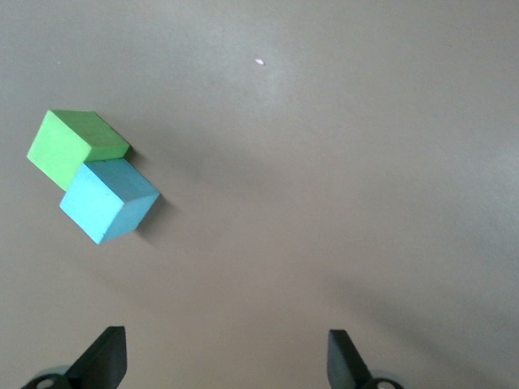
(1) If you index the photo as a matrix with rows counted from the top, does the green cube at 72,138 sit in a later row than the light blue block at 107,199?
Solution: No.
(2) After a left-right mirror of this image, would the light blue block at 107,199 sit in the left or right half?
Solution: Right.
